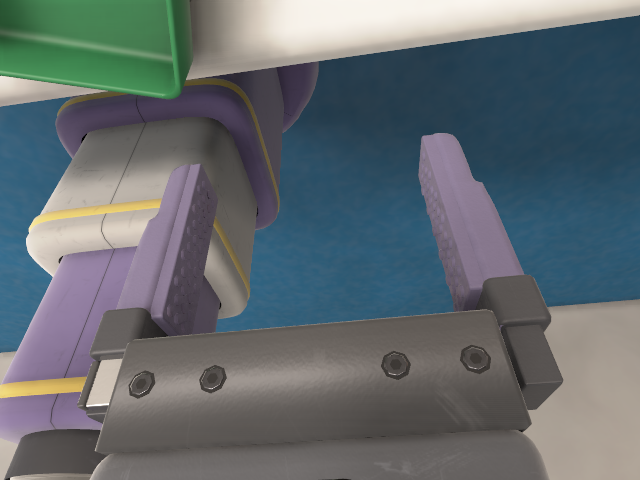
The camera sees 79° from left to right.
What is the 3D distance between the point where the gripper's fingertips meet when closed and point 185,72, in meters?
0.101

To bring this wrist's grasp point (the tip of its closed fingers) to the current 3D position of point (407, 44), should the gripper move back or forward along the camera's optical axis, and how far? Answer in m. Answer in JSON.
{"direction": "forward", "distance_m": 0.084}

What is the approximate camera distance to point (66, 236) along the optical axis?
1.274ft

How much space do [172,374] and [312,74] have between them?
32.06 inches

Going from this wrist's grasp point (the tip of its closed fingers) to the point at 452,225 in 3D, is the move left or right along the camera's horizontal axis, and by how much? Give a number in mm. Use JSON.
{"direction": "right", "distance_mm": 35}

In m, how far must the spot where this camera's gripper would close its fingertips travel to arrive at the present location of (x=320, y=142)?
1.050

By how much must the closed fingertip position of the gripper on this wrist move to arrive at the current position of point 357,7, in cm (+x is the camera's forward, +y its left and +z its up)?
(5.9, -2.0, 8.8)

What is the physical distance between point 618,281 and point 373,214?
126.6 centimetres

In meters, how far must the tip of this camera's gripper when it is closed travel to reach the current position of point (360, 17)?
0.108

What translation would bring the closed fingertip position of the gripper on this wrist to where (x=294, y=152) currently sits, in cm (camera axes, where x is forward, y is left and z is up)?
(104.2, 7.4, 23.9)

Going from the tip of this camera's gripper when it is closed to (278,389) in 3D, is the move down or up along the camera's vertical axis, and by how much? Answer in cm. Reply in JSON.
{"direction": "down", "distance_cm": 4.8}

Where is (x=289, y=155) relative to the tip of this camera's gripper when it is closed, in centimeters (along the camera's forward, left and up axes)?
(105.0, 9.0, 23.2)

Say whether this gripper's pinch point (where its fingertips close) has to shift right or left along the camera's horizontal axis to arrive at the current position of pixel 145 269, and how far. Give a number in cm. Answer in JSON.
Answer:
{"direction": "left", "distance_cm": 4.2}

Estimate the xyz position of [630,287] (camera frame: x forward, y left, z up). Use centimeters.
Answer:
(182.5, -145.2, -22.2)

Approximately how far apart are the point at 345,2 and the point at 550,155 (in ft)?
4.080

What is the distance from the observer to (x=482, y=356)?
6.4 cm

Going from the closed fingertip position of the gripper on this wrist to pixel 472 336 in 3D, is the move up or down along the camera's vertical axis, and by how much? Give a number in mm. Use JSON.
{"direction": "down", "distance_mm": 40}

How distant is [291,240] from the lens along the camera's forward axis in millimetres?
1493

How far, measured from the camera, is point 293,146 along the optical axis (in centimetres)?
115.3

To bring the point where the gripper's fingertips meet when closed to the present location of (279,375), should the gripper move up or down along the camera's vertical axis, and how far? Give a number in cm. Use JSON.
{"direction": "down", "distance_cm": 4.6}
